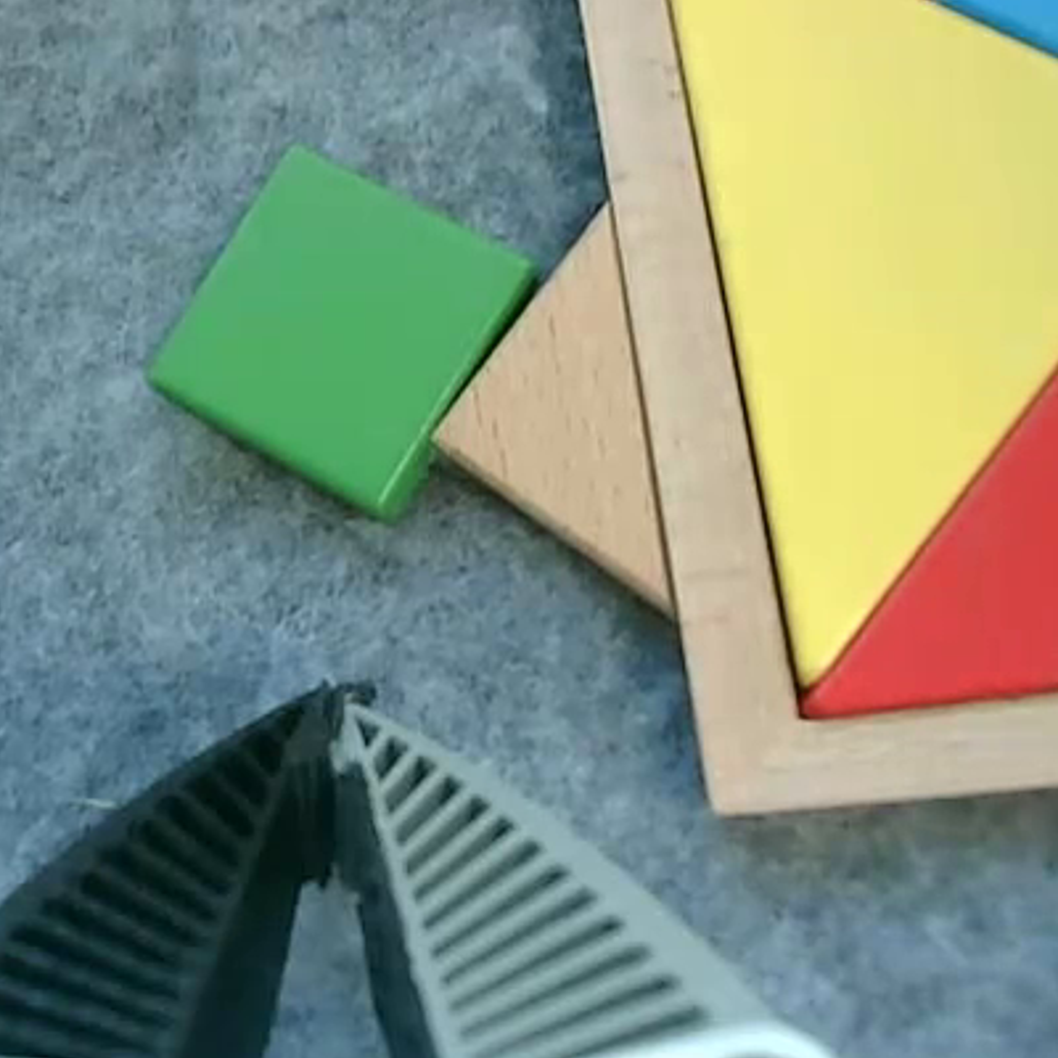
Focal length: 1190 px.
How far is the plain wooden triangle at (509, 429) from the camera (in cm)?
13.9
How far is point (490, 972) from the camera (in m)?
0.089
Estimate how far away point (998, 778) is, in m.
0.119
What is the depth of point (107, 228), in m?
0.169
